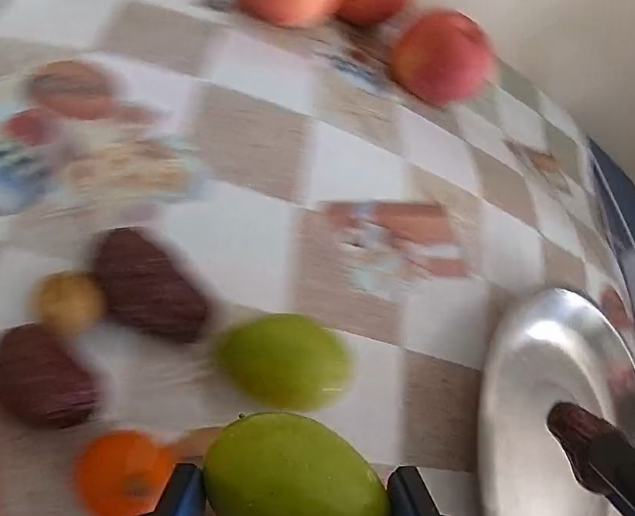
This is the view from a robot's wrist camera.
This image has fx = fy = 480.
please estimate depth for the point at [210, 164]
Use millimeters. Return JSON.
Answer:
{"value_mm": 232}
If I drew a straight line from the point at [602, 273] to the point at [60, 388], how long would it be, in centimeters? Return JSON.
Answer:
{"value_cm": 43.1}
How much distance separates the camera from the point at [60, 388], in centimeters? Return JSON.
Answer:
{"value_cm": 13.5}
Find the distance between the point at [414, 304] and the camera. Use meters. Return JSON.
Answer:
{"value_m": 0.260}
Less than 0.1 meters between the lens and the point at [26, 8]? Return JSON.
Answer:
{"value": false}
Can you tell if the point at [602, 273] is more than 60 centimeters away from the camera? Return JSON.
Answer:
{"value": false}
